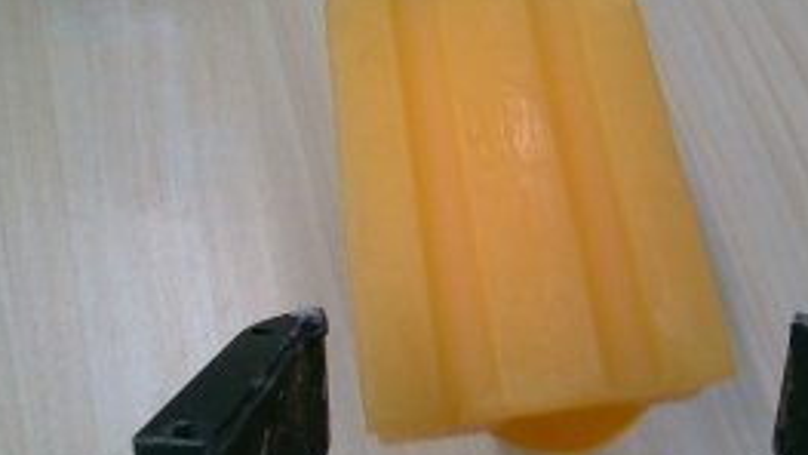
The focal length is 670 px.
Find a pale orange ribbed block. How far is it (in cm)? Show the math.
Pixel: (539, 315)
Endpoints: (346, 221), (682, 186)
Size in the image = √((682 − 346)² + (221 − 186)²) = 338 px
True size ≈ 6.9 cm
Depth = focal length × true size ÷ size in the image = 670 × 6.9 ÷ 338 = 13.7 cm
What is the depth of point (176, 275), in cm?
22.3
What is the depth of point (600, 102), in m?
0.143
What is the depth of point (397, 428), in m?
0.124
